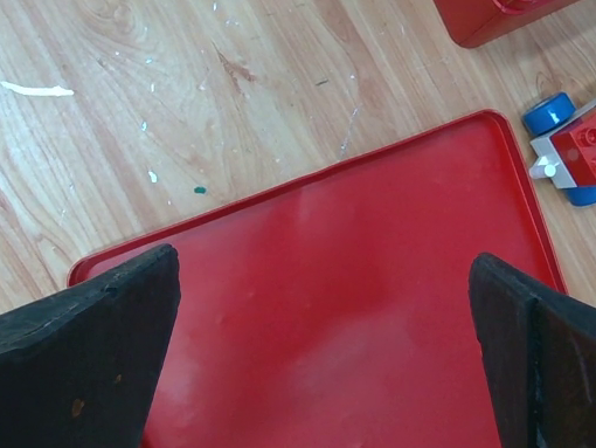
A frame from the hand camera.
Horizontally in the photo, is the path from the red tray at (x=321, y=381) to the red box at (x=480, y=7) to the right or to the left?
Right.
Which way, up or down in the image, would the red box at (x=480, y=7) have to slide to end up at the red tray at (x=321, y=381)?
Down.
